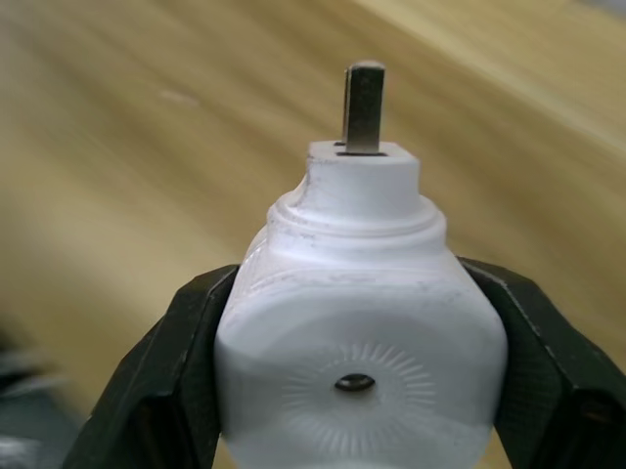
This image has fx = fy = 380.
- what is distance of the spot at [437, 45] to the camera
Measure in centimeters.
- 18.1 cm
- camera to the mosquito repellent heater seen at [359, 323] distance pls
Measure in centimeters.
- 6.5 cm
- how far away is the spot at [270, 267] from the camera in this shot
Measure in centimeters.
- 7.0 cm
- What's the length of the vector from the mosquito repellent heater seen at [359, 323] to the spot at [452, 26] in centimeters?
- 17.4 cm
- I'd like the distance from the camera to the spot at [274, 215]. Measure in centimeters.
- 7.6 cm
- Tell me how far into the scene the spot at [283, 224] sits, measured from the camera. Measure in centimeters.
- 7.3 cm
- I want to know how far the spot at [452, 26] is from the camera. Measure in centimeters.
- 18.2 cm
